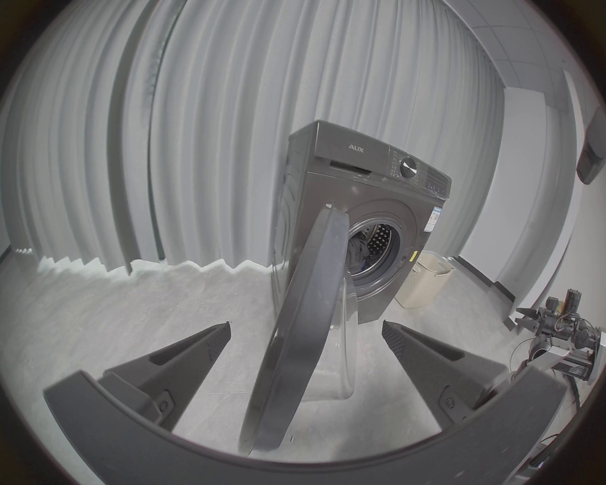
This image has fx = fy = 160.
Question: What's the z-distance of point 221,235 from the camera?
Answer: The distance from the camera to point 221,235 is 38.1 inches.

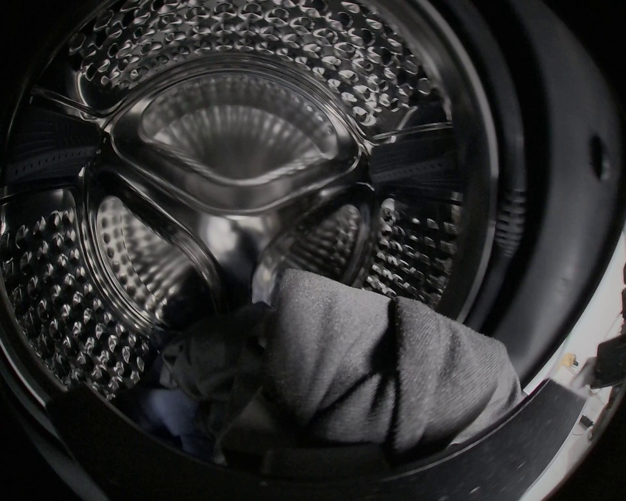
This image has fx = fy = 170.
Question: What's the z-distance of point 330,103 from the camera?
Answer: The distance from the camera to point 330,103 is 8.7 inches.

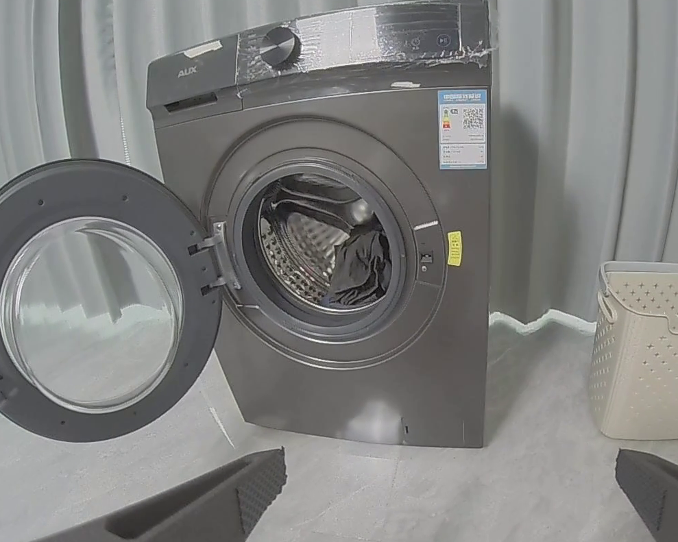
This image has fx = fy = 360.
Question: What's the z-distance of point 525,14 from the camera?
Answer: The distance from the camera to point 525,14 is 29.2 inches.

